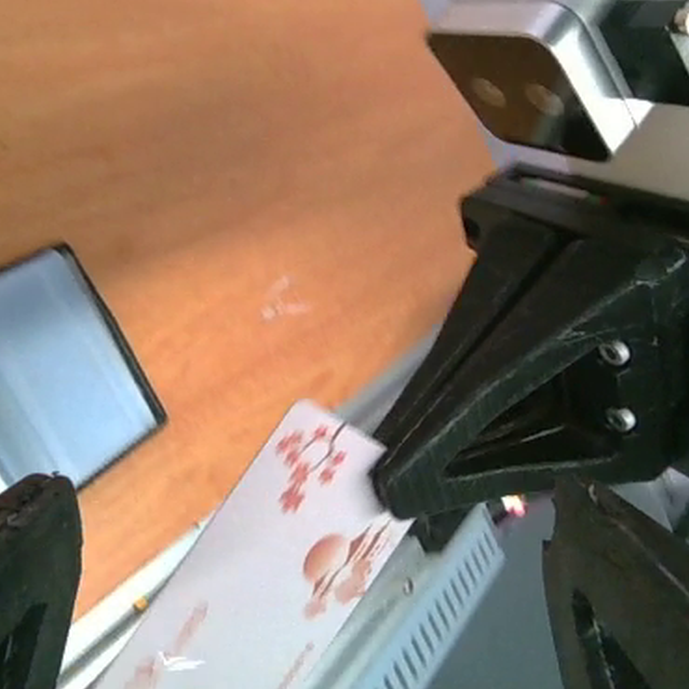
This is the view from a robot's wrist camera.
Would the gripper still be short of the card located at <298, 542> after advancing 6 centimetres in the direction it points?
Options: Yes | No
No
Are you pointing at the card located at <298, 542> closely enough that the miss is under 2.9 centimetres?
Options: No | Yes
No
